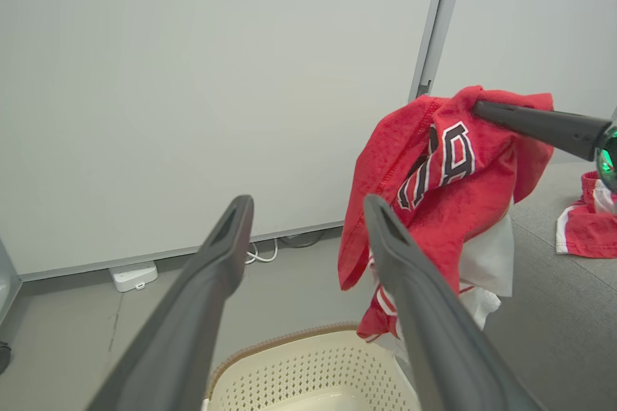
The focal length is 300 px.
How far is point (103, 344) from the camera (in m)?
0.580
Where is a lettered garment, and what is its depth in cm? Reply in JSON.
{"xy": [448, 192], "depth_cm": 21.6}
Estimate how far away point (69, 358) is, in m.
0.545
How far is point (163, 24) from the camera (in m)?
0.524
